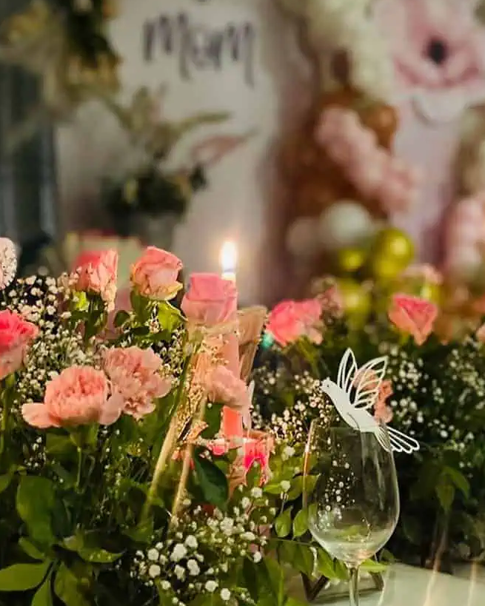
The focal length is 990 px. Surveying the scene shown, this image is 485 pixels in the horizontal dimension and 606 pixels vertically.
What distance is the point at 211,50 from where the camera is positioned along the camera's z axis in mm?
2883

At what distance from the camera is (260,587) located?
2.42 feet

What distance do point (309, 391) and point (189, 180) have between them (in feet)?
6.01

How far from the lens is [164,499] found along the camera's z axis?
0.74 metres

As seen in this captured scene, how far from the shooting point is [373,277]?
2.60 m

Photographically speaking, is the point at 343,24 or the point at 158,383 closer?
the point at 158,383

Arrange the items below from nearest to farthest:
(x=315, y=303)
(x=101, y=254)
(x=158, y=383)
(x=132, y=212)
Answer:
(x=158, y=383)
(x=101, y=254)
(x=315, y=303)
(x=132, y=212)

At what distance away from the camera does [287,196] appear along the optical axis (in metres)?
2.97

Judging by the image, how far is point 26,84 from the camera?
103 inches

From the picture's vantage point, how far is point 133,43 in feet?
9.16

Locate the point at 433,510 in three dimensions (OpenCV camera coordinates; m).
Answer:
(0.21, 0.23, 1.11)

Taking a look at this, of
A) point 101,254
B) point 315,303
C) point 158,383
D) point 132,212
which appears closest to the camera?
point 158,383

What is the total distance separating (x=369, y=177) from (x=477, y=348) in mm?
1485

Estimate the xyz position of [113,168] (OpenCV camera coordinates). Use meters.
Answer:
(-0.36, -0.38, 2.74)

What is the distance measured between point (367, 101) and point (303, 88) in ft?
0.97

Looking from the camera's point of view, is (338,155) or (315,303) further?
(338,155)

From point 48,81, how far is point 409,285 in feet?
3.93

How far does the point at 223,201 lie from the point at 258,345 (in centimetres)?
190

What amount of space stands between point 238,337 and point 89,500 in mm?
219

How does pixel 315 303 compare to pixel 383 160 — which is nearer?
pixel 315 303

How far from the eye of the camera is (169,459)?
75 cm

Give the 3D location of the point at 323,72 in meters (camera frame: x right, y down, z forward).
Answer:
(0.24, -0.68, 2.90)

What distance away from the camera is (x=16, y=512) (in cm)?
72
